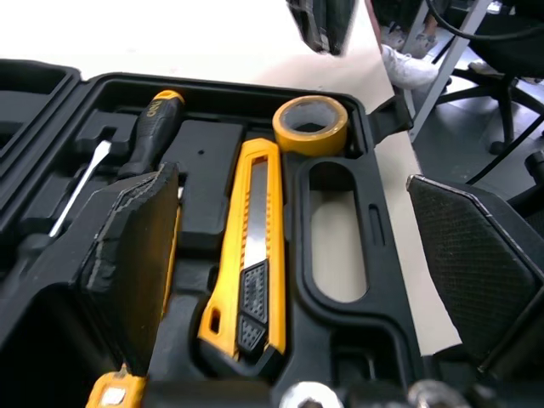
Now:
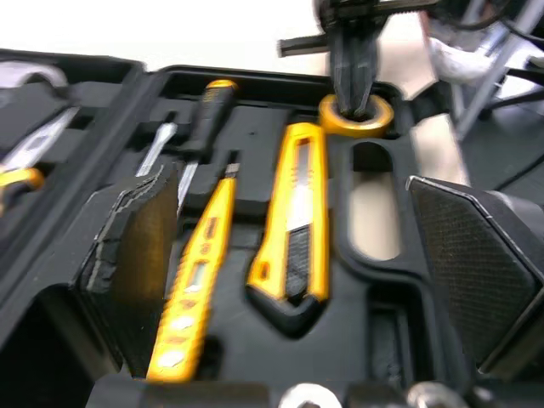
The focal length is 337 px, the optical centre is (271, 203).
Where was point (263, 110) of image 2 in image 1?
[213, 125]
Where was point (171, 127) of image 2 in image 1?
[107, 145]
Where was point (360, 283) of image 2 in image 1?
[324, 329]
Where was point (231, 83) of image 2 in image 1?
[178, 94]
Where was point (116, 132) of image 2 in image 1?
[38, 152]
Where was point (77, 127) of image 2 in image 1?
out of view
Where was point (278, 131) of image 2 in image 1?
[231, 149]
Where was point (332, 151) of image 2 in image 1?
[289, 171]
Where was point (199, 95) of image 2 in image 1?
[143, 108]
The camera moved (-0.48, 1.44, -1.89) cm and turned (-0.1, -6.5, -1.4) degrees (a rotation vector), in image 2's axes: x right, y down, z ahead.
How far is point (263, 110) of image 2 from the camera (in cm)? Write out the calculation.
Match in image 1: (213, 125)
Lens distortion: small
Without the rotation = (213, 125) rotated by (0.1, 6.5, 1.4) degrees = (254, 124)
Disparity in y = 124 − 110 = 14 px
Pixels from centre = 124 − 203 = -79 px
Depth = (focal length × move down − pixels from centre × move ahead) / disparity = (337 × 1.44 − (-79) × (-1.89)) / 14 = (485.28 − 149.31) / 14 = 335.97 / 14 = 24.0 cm
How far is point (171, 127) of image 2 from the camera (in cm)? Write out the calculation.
Match in image 1: (107, 145)
Lens distortion: small
Without the rotation = (107, 145) rotated by (0.1, 6.5, 1.4) degrees = (153, 144)
Disparity in x = 153 − 171 = -18 px
Pixels from centre = 153 − 271 = -118 px
Depth = (focal length × move right − pixels from centre × move ahead) / disparity = (337 × (-0.48) − (-118) × (-1.89)) / (-18) = (-161.76 − 223.02) / (-18) = -384.78 / (-18) = 21.4 cm
